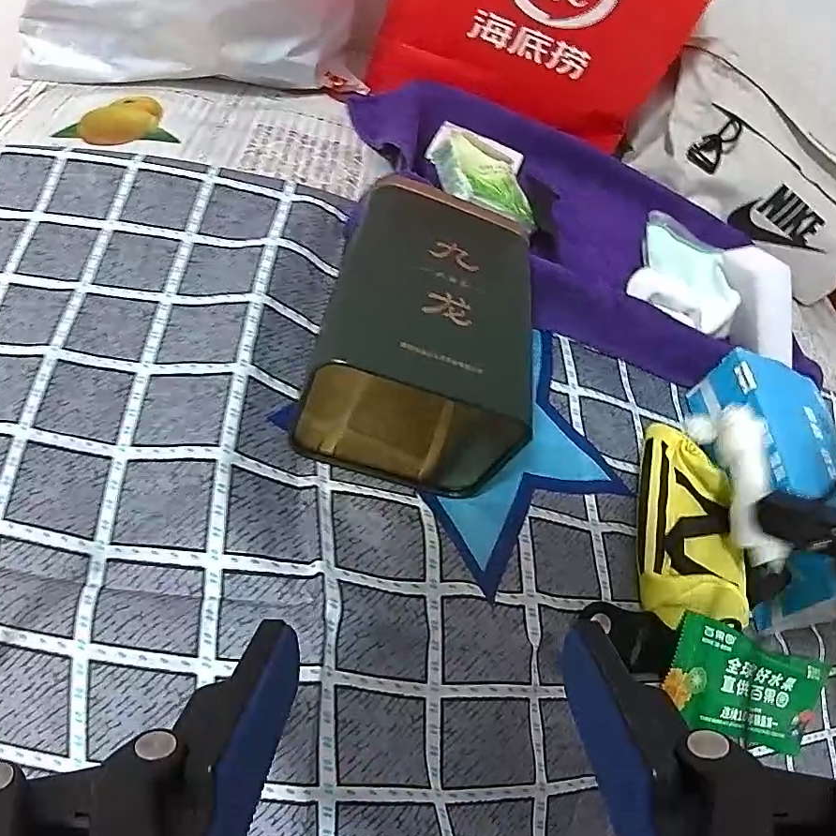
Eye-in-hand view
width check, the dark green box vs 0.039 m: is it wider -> yep
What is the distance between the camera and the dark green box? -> 0.183 m
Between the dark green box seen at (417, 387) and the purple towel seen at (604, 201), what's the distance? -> 0.345 m
